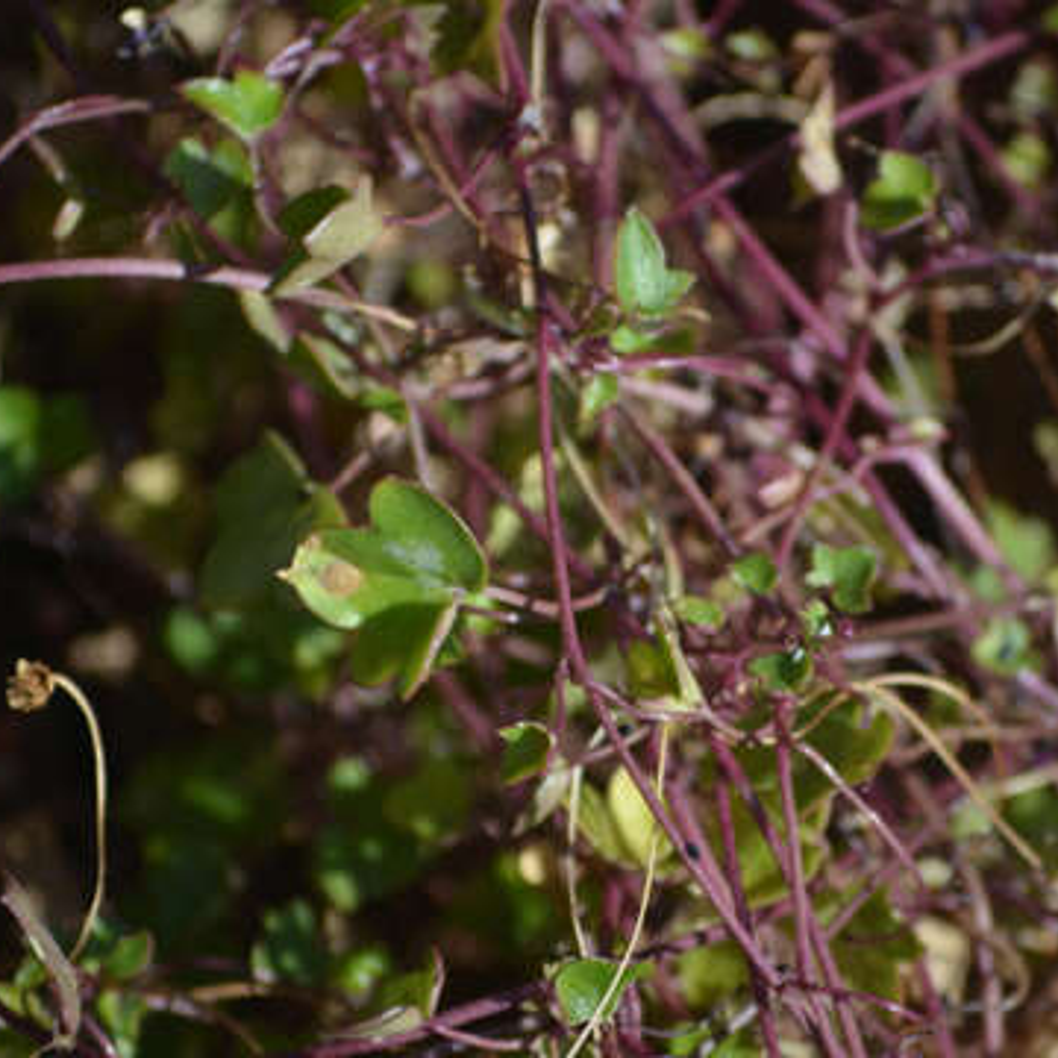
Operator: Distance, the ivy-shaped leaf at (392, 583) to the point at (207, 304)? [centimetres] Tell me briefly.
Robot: approx 8.2 cm
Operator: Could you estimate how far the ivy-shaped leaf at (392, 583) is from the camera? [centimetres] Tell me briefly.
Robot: It's 13.5 cm away.
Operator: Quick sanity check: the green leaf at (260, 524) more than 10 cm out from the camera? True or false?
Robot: True
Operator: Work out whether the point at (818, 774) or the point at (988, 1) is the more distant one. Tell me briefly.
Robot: It's the point at (988, 1).
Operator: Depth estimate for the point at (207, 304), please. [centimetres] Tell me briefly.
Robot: Somewhere near 20.7 cm.
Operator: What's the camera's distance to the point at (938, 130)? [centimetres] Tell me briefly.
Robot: The depth is 19.1 cm.
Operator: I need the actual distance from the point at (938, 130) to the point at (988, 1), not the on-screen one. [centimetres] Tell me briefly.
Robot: ~1.3 cm
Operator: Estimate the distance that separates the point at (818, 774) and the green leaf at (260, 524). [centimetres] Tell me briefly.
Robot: roughly 5.0 cm
